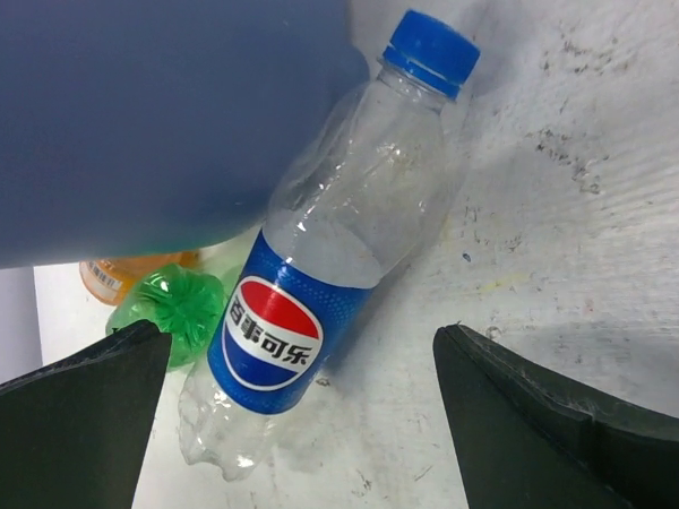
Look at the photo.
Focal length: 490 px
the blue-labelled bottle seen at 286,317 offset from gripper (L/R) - 6 mm left
